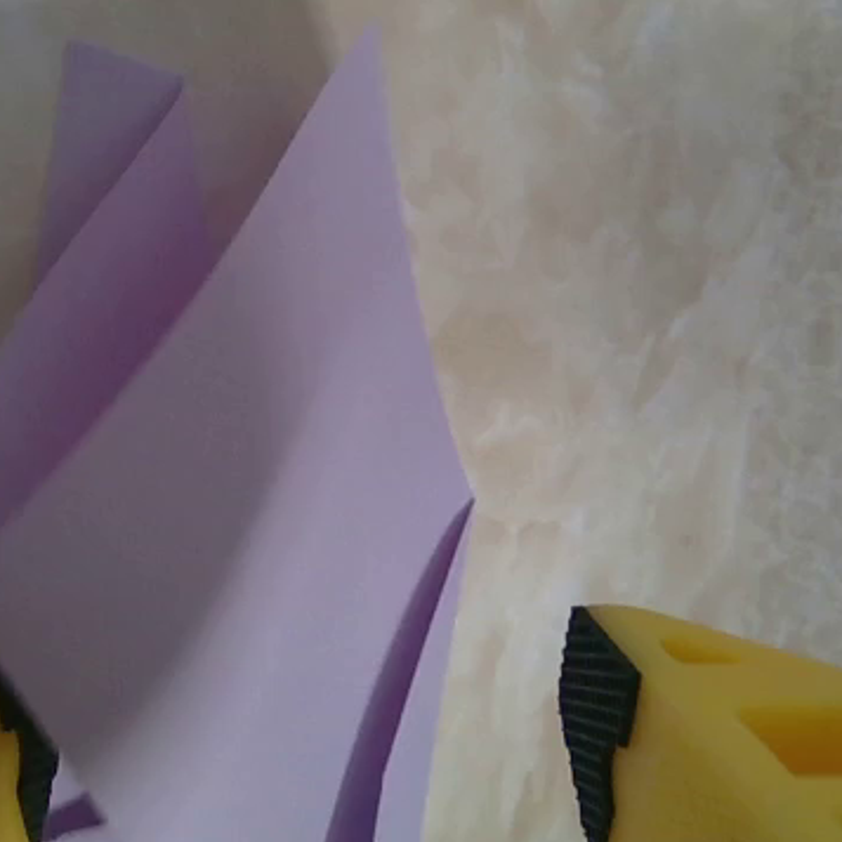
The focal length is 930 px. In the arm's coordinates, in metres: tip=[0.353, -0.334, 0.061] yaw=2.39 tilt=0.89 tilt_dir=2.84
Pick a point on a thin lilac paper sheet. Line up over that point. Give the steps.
Thin lilac paper sheet: at (196, 395)
Going straight down, the gripper lands at: (75, 541)
Offset right in the image ≈ 0.014 m
Offset up in the image ≈ 0.019 m
Image right, in the arm's axes = (cos(yaw), sin(yaw)) = (cos(2.39), sin(2.39)) = (-0.731, 0.683)
Image up, in the arm's axes = (-sin(yaw), cos(yaw)) = (-0.683, -0.731)
Move = offset right * image right + offset up * image up = 0.014 * (-0.731, 0.683) + 0.019 * (-0.683, -0.731) = (-0.023, -0.004) m
Goal = tip + move = (0.353, -0.334) + (-0.023, -0.004) = (0.330, -0.338) m
Length of the move = sqrt((-0.023)^2 + (-0.004)^2) = 0.023 m
Already lined up (within 0.02 m)? 0.023 >= 0.02, so no
